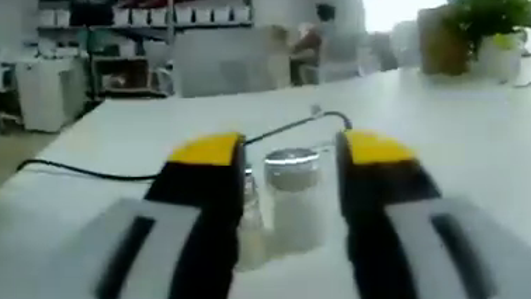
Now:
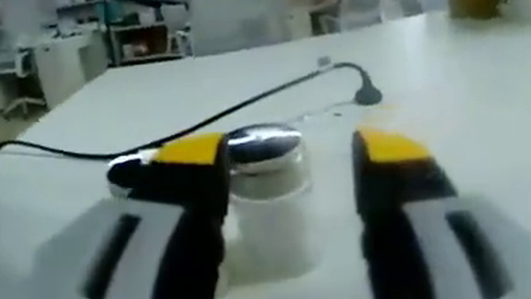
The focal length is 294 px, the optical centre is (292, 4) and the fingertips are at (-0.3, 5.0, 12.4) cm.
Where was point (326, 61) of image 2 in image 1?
[318, 109]
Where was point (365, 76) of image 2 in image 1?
[348, 123]
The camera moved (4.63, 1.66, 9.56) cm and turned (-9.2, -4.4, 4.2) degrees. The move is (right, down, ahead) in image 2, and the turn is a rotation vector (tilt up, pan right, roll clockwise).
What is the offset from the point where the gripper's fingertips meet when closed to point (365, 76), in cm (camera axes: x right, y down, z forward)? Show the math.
In image 1: (348, 123)
Lens distortion: too large to triangulate
Estimated depth ≈ 36.1 cm
Right of the camera ≈ 9.4 cm
Down from the camera ≈ 9.2 cm
Offset = (right, down, depth) - fingertips = (9.4, 9.2, 36.1) - (-0.3, 5.0, 12.4) = (9.7, 4.2, 23.7) cm
Between the fingers? no
